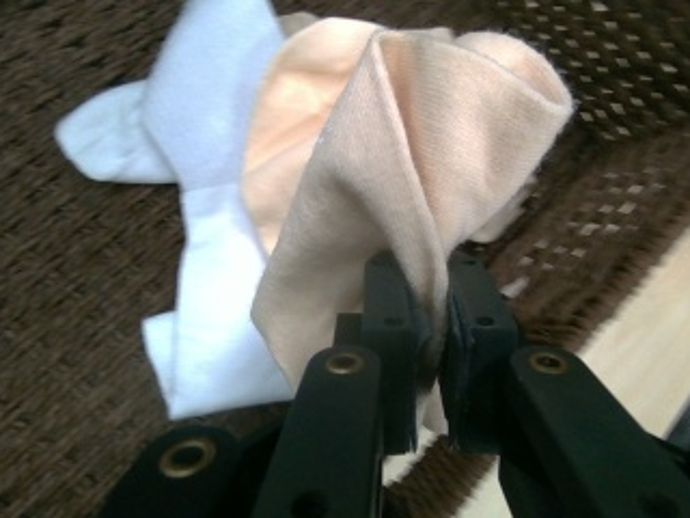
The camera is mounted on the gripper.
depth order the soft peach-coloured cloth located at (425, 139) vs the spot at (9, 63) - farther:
the spot at (9, 63)
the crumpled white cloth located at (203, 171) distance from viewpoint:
8.2 inches
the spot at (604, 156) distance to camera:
9.8 inches
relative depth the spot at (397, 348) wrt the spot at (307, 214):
-0.8 inches
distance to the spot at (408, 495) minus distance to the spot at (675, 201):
-1.0 inches
